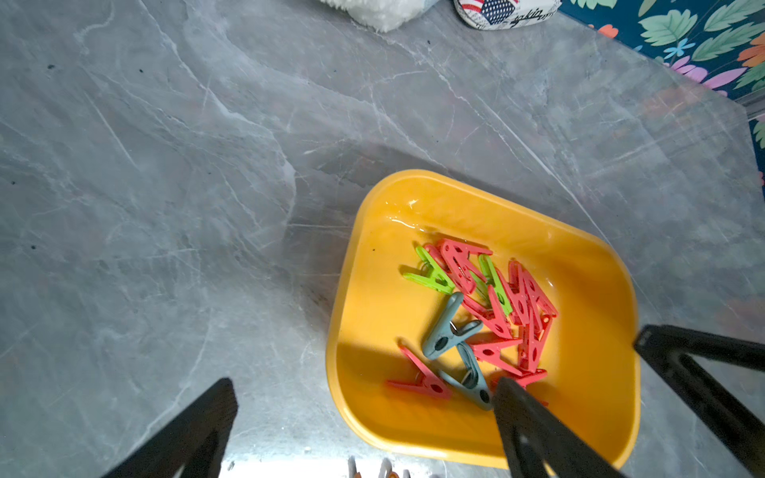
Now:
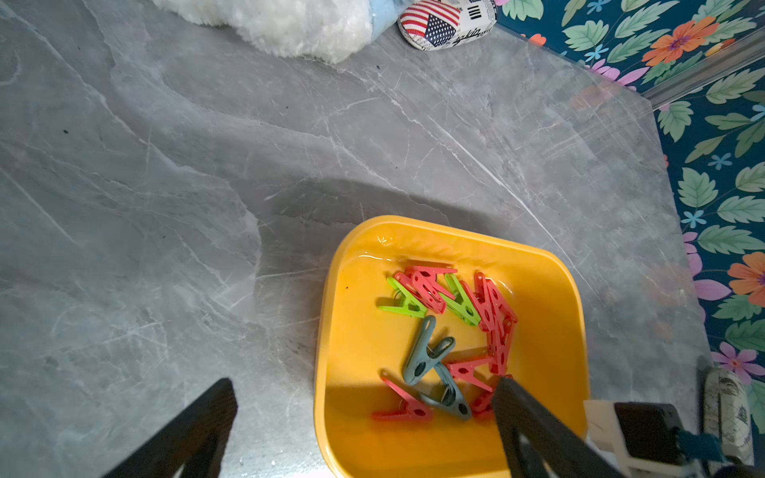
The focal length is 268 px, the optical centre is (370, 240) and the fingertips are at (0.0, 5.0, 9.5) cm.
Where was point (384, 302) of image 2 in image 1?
[409, 270]
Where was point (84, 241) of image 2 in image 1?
[143, 166]
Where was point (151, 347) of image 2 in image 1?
[186, 270]
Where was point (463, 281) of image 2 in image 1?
[497, 268]
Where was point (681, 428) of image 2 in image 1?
out of view
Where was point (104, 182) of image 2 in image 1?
[166, 117]
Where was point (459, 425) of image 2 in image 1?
[476, 413]
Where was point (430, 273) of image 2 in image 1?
[463, 249]
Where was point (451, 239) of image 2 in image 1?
[488, 210]
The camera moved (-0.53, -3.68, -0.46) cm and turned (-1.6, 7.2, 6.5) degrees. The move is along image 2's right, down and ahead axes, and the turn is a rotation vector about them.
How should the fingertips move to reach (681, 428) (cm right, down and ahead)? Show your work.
In image 1: out of view, so can't triangulate
Depth by eye ≈ 17.8 cm
Right of the camera ≈ 20.8 cm
Down from the camera ≈ 11.7 cm
Offset = (right, down, depth) − fingertips = (20.8, 11.7, 17.8) − (0.0, 5.0, 9.5) = (20.8, 6.7, 8.3) cm
Would closing now pinch that exact spot? no
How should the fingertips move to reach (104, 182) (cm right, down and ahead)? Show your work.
In image 1: (166, 117)
Lens distortion: small, but non-square pixels can throw off triangulation
Depth by eye ≈ 19.0 cm
Right of the camera ≈ -18.8 cm
Down from the camera ≈ -3.9 cm
Offset = (right, down, depth) − fingertips = (-18.8, -3.9, 19.0) − (0.0, 5.0, 9.5) = (-18.8, -8.9, 9.5) cm
Would closing now pinch that exact spot? no
